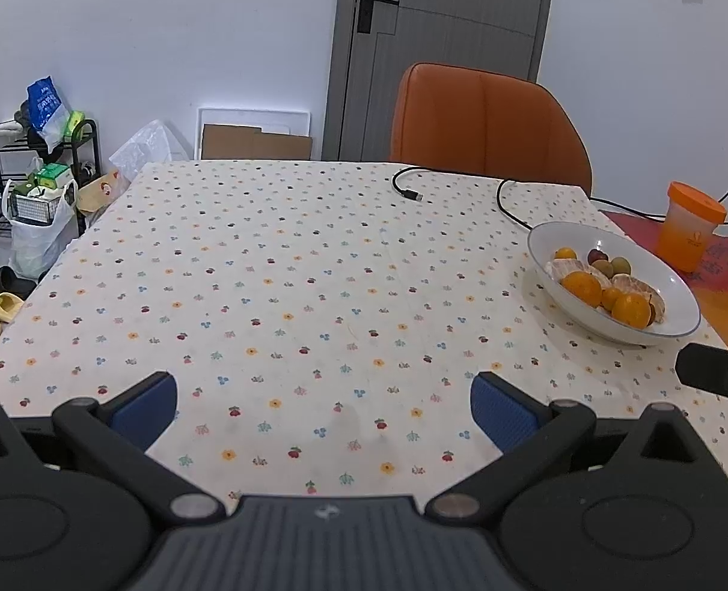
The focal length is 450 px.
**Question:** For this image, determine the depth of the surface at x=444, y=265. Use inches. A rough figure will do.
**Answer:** 17 inches

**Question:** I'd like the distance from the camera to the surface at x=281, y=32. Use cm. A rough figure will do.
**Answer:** 148 centimetres

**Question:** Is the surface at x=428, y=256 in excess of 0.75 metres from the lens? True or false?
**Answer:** False

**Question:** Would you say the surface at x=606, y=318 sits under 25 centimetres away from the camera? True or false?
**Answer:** False

